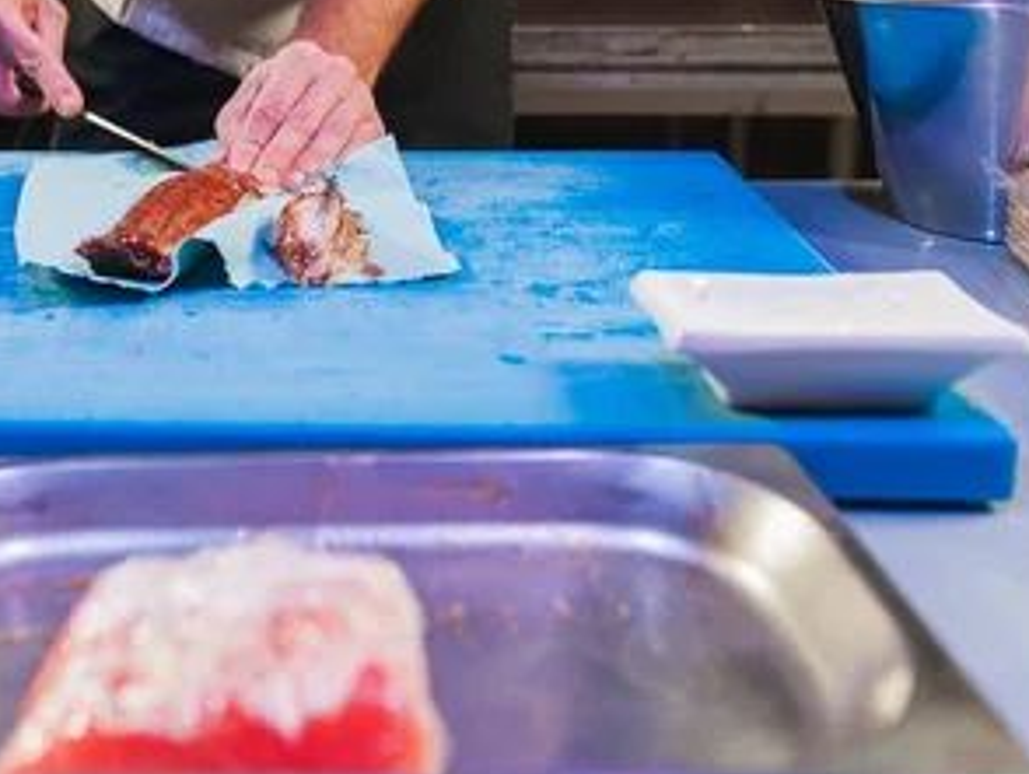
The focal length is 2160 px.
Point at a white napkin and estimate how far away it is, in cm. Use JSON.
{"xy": [239, 232], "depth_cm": 93.0}
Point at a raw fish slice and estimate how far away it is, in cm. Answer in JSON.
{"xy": [236, 674], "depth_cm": 59.1}
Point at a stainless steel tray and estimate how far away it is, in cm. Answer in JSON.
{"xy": [512, 583], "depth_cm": 66.9}
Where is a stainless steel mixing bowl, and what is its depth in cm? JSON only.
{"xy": [1027, 71], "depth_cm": 95.6}
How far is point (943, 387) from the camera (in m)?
0.752
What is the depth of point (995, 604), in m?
0.685
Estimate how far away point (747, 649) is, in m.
0.640
